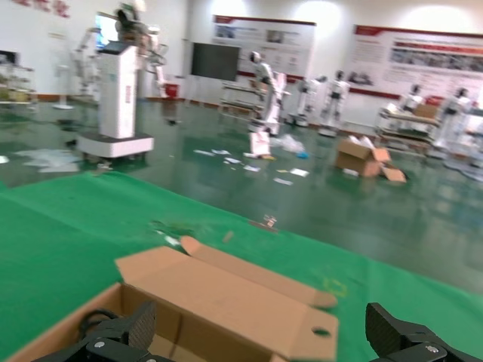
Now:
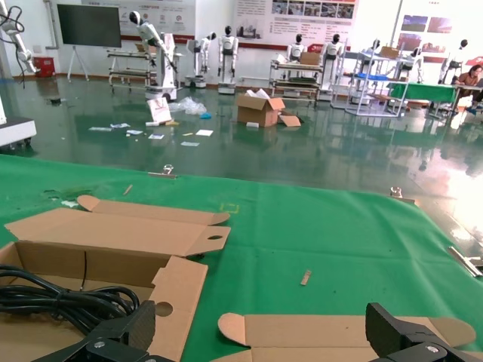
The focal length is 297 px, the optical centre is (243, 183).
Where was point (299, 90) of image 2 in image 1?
[407, 142]
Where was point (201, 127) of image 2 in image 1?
[296, 166]
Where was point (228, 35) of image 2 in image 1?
[339, 79]
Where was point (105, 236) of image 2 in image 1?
[203, 299]
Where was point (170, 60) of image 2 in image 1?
[278, 98]
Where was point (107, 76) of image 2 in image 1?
[218, 105]
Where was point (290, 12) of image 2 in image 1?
[410, 62]
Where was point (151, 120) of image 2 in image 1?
[249, 151]
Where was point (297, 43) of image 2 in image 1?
[413, 93]
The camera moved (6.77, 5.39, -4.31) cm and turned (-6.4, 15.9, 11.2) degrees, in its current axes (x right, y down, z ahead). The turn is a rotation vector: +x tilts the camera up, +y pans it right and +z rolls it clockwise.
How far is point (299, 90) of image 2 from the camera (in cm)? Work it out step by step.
In image 1: (407, 142)
Lens distortion: small
Corrected for the turn = (407, 142) rotated by (6.4, -15.9, -11.2) degrees = (302, 92)
Disparity in x = 302 - 299 = 3 px, too small to triangulate
Depth ≈ 562.8 cm
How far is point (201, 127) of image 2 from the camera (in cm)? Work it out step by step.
In image 1: (296, 166)
Lens distortion: small
Corrected for the turn = (296, 166) rotated by (6.4, -15.9, -11.2) degrees = (206, 131)
Disparity in x = 206 - 201 = 5 px, too small to triangulate
Depth ≈ 390.6 cm
